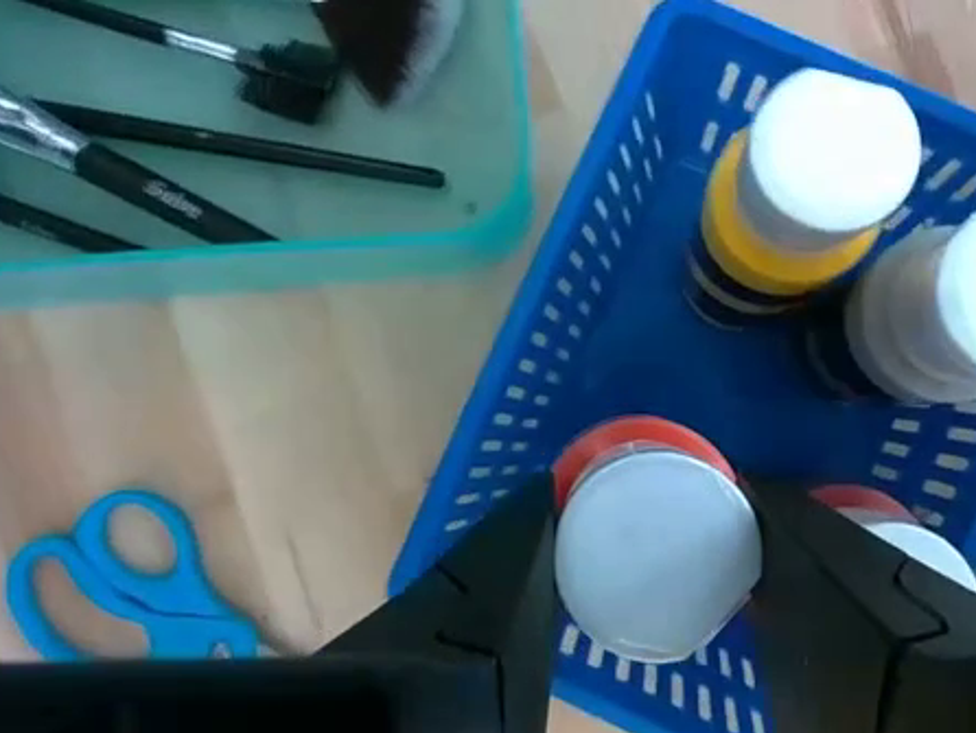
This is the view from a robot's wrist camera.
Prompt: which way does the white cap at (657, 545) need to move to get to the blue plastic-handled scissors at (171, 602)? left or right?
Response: left

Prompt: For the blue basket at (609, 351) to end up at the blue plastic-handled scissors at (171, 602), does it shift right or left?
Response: left

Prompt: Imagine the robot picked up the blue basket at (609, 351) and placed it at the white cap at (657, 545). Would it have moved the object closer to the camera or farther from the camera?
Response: closer

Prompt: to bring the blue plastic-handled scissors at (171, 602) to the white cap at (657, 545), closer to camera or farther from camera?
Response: closer

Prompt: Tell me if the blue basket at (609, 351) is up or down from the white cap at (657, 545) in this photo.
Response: up

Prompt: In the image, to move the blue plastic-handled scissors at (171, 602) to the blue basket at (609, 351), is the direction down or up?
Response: up

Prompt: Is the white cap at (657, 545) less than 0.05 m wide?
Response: yes

